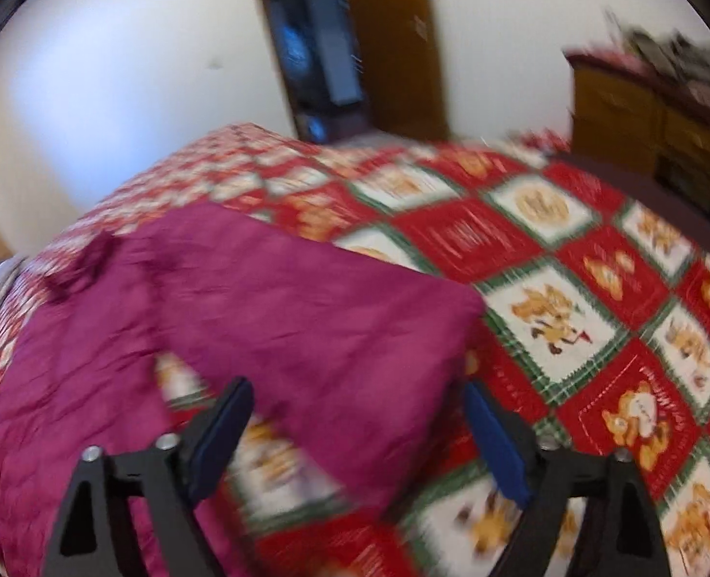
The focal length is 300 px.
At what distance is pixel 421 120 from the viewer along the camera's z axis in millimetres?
2016

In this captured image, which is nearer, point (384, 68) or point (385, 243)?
point (385, 243)

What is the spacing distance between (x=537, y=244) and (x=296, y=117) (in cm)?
245.6

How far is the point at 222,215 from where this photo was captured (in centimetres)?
31.3

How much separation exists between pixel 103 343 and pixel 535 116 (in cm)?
185.3

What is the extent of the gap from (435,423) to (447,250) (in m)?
0.14

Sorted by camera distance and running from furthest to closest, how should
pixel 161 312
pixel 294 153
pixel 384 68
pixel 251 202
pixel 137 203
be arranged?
pixel 384 68, pixel 137 203, pixel 294 153, pixel 251 202, pixel 161 312

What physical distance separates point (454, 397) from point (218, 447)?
10.5 cm

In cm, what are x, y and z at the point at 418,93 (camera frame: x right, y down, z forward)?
(47.0, -145.9, 184.8)

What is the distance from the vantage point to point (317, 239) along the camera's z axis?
0.873 feet

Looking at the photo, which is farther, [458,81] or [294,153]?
[458,81]

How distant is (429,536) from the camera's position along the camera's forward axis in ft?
0.30

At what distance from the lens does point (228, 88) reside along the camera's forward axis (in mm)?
1727

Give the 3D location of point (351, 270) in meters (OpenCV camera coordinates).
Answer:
(-0.002, -0.012, 0.198)

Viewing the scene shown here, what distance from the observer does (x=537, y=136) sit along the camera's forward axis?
1197 millimetres

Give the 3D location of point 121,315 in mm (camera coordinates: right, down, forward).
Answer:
(-236, 24, 233)

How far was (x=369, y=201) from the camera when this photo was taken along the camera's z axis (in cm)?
29.4

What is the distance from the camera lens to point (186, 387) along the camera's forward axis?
0.608ft

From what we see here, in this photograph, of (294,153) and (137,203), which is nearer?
(294,153)

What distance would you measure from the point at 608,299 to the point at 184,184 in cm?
75.7

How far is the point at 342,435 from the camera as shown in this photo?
0.365 ft

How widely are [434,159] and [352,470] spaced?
34.8cm

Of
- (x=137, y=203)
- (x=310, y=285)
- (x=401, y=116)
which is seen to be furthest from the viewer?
(x=401, y=116)
